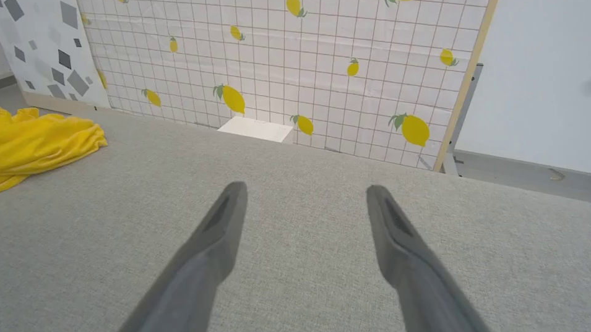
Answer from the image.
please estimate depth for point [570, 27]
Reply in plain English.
The camera is separated from point [570, 27] by 0.794 m.
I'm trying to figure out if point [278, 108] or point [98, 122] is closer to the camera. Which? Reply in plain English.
Of point [278, 108] and point [98, 122], the lower depth value goes to point [98, 122].
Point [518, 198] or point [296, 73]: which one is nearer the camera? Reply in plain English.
For point [518, 198] versus point [296, 73], closer to the camera is point [518, 198].
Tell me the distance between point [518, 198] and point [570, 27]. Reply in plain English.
The straight-line distance between point [518, 198] and point [570, 27] is 0.751 m.
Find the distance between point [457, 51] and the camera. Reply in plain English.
The photo places point [457, 51] at a depth of 0.754 m.
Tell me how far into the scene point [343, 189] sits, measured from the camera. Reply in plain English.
The z-distance from the camera to point [343, 189] is 0.369 m.
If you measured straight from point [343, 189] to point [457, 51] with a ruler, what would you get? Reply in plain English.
From point [343, 189] to point [457, 51] it is 0.606 m.
